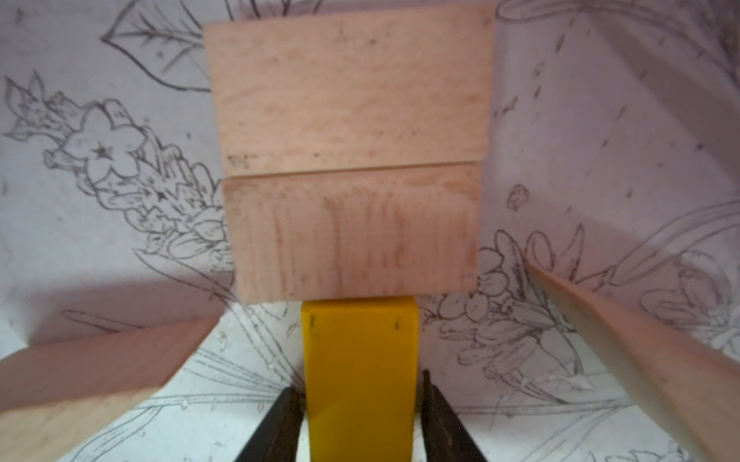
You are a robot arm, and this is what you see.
The Euclidean distance from the wedge seen at x=64, y=387 to the yellow bar seen at x=358, y=338 measures 7.0 cm.
The wedge seen at x=64, y=387 sits 6.6 cm from the camera.
The straight-line distance between the spot at pixel x=692, y=1 and the wooden square seen at x=352, y=152 is 8.9 cm.
Going straight from the spot at pixel x=364, y=314 to the spot at pixel x=198, y=300 covers 5.3 cm.
Between the spot at pixel x=360, y=300 and the spot at pixel x=348, y=156, the distance is 3.4 cm.
The wooden square seen at x=352, y=152 sits 6.6 cm from the camera.
From the lens, the spot at pixel x=692, y=1 is about 7.4 cm away.
